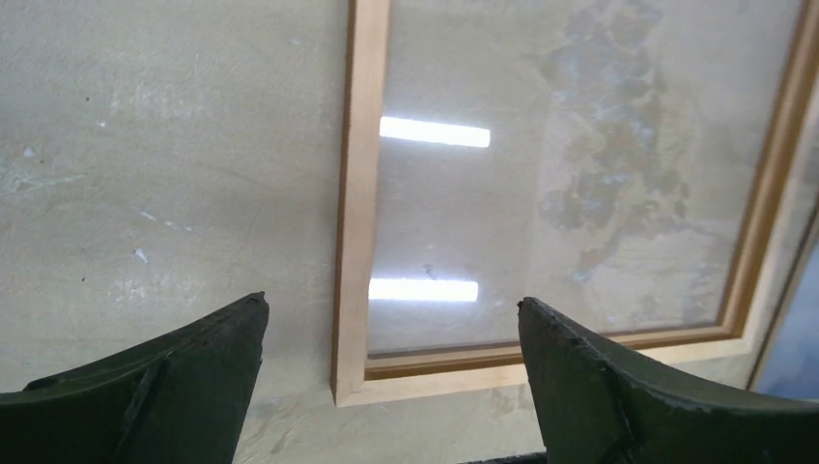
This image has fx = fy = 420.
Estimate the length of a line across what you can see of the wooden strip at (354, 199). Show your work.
Actual size ≈ 1.9 cm
Endpoints: (339, 199), (374, 201)
Size in pixels = √((374 − 339)² + (201 − 199)²) = 35 px
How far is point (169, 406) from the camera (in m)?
0.086
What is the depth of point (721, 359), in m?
0.357
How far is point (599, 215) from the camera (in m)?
0.274
